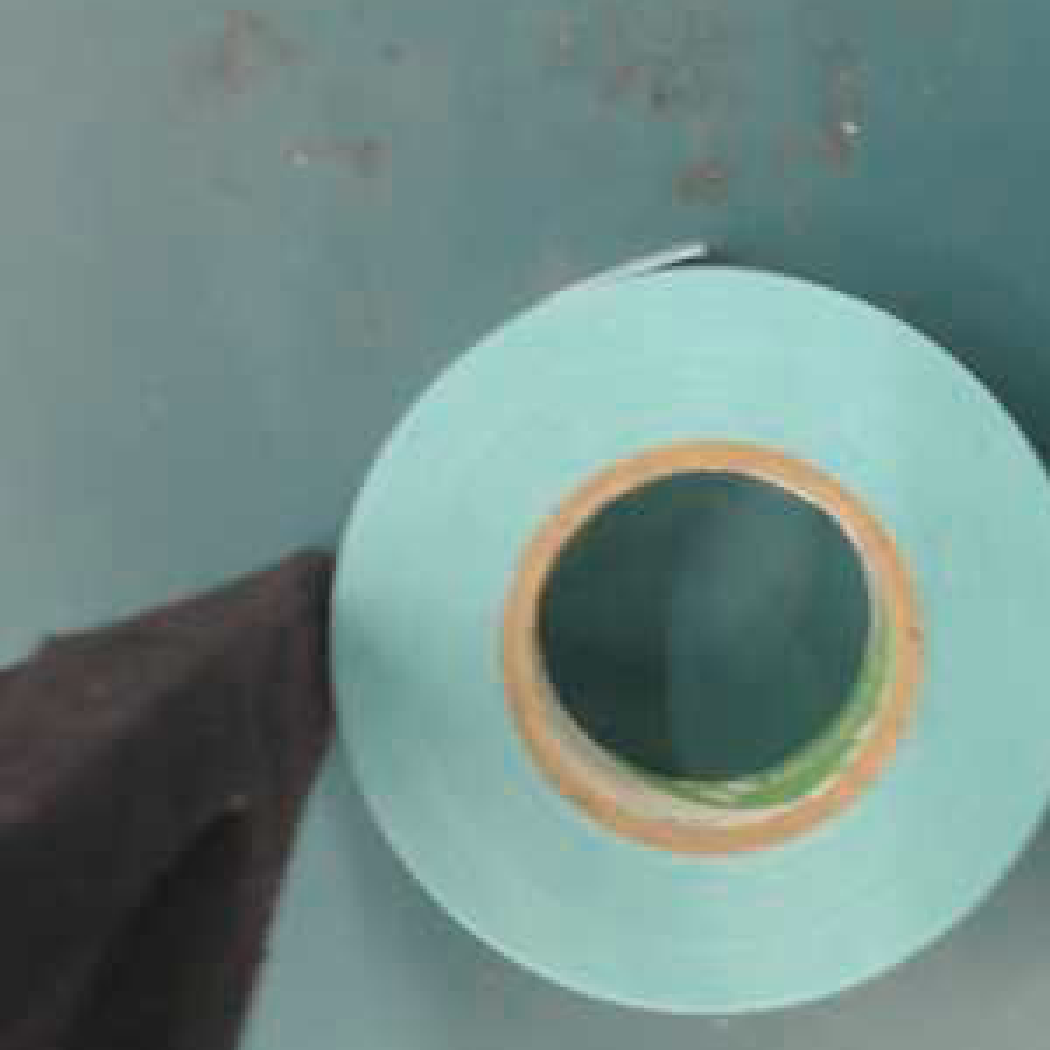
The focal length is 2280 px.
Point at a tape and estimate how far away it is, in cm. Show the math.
Location: (778, 883)
Edges: (708, 271), (708, 1009)
Apparent size = 1009 - 271 = 738 px
True size ~ 5.4 cm
Distance from the camera = focal length * true size / apparent size = 2280 * 5.4 / 738 = 16.7 cm
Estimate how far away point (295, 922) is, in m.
0.181
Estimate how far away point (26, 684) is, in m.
0.124
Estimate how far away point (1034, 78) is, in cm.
17.2
